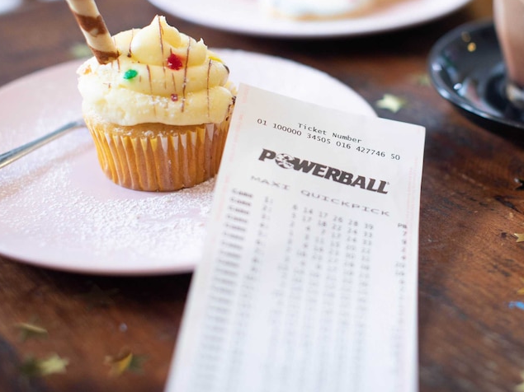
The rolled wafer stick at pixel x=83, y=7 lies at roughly 0.44 metres from the camera.
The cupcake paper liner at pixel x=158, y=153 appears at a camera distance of 0.46 metres.
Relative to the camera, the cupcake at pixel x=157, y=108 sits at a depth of 0.45 metres.
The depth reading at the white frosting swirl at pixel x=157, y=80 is 0.44 metres.
